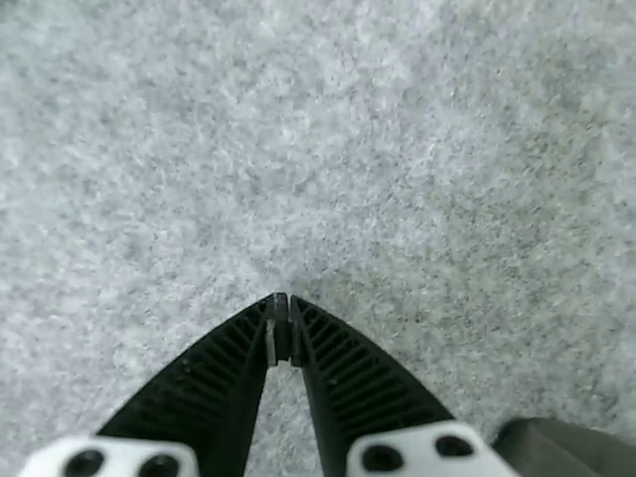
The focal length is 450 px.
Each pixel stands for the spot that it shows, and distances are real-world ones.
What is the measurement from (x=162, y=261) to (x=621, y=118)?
14.2 cm

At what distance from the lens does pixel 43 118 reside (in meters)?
0.122

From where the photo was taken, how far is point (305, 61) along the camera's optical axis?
0.124m

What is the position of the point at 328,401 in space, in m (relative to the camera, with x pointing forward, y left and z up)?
(0.088, -0.004, -0.033)

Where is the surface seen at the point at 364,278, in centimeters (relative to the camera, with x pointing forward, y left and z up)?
(13.7, -1.8, -1.4)

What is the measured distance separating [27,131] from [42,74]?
0.016 meters

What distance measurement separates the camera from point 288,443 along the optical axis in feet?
0.479

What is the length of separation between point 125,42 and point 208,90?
2.4 centimetres

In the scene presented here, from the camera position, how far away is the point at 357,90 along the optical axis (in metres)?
0.127

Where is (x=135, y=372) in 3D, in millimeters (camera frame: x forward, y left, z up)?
(137, 51, -42)

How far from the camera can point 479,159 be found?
5.26 inches

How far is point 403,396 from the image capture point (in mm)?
89

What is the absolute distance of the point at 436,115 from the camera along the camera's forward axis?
13.0 cm

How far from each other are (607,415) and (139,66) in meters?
0.186

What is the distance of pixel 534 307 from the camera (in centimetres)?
14.4

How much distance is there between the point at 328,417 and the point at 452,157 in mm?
84

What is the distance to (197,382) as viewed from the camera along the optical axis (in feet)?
0.304
